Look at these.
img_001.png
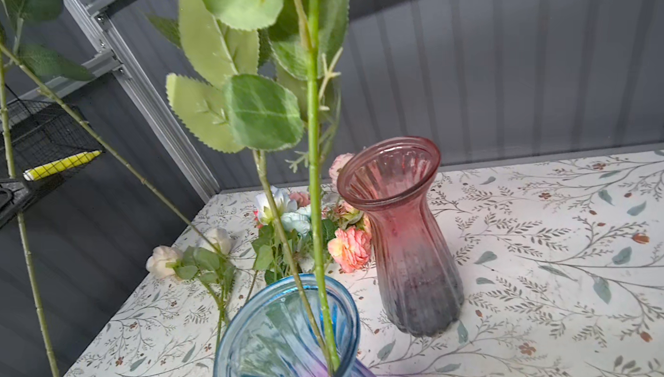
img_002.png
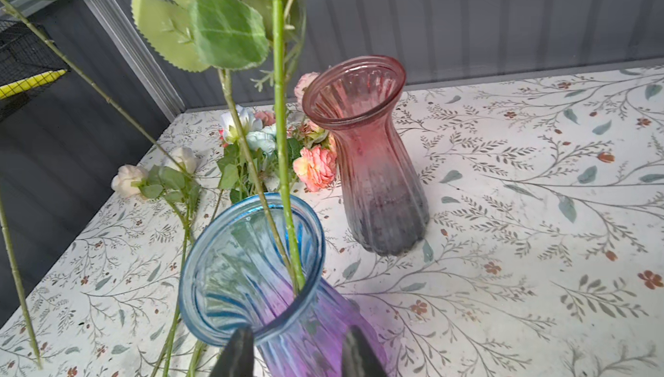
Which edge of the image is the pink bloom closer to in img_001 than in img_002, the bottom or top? Bottom.
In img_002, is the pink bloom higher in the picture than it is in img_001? Yes.
